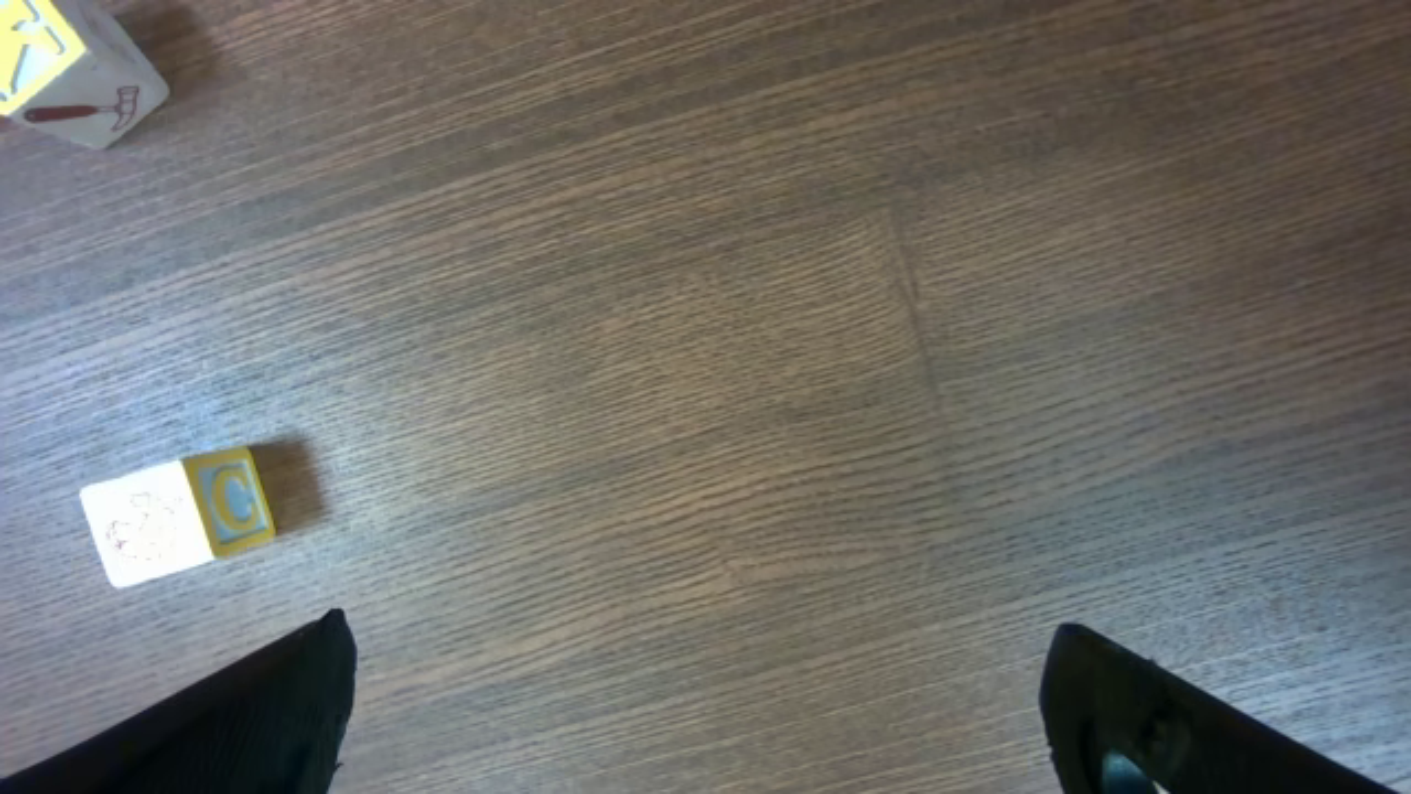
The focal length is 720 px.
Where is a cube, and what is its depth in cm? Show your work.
Position in the image: (179, 514)
Edges: (162, 463), (193, 565)
Size in the image = sqrt((193 - 162)^2 + (565 - 463)^2) = 107 px
Real size ≈ 2.9 cm
Distance from the camera = focal length * real size / size in the image = 720 * 2.9 / 107 = 19.5 cm
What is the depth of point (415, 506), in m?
0.224
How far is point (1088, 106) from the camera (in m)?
0.217
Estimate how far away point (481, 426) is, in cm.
22.2
